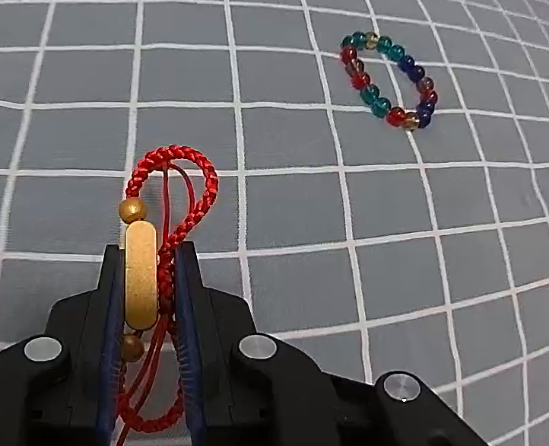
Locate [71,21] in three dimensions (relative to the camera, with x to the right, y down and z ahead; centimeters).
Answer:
(-10.4, -10.6, 21.2)

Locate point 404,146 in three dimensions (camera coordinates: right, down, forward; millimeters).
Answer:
(71, -38, 243)

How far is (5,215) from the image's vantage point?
16.6cm

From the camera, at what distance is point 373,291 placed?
205 millimetres

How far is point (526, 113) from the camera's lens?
0.293 metres

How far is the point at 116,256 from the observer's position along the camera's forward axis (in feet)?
0.352

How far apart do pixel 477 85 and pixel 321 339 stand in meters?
0.203

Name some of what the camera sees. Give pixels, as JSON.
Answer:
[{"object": "red cord bracelet", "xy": [160, 230]}, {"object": "multicoloured glass bead bracelet", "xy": [387, 80]}]

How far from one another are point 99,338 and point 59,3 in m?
0.212

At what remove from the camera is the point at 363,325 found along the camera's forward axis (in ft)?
0.649

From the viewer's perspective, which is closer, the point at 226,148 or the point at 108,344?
the point at 108,344

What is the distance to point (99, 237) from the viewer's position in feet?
0.576

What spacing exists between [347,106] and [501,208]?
10.9 cm

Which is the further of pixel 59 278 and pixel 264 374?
pixel 59 278

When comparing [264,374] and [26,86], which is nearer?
[264,374]

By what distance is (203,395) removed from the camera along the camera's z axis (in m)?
0.074

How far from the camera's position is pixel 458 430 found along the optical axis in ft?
0.220

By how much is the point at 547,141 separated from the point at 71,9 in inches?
12.63
